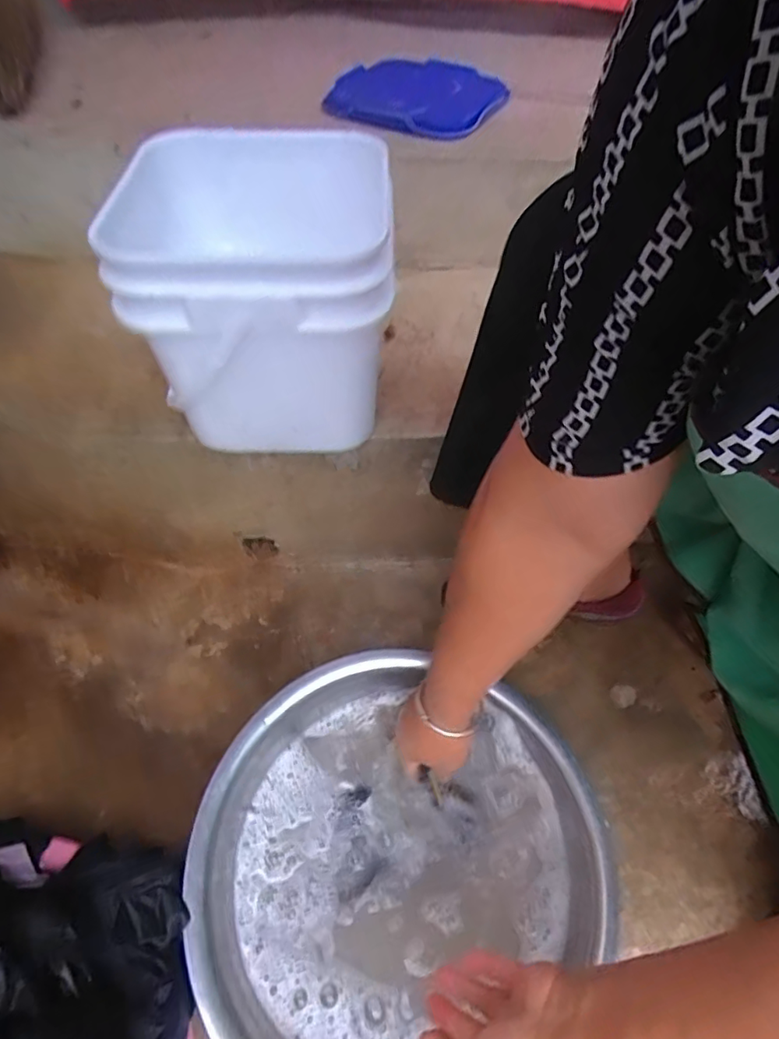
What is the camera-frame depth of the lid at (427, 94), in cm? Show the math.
Edge pixels: (334, 81), (497, 111)
True size parallel to the image plane ≈ 20.8 cm
Size in pixels = √((497 − 334)² + (111 − 81)²) = 166 px
Focal length ≈ 520 px
Distance from the camera = focal length × true size ÷ size in pixels = 520 × 20.8 ÷ 166 = 65.2 cm
